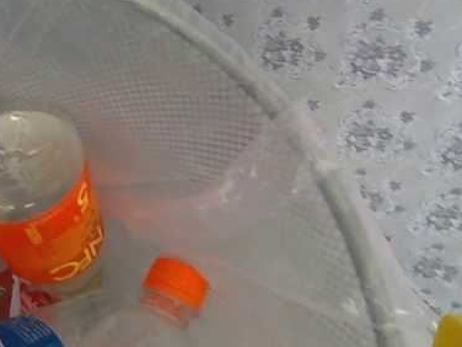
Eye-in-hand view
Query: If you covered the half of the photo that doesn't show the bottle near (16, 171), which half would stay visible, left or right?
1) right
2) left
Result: 2)
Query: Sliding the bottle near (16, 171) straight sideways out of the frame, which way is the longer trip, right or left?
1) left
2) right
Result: 2)
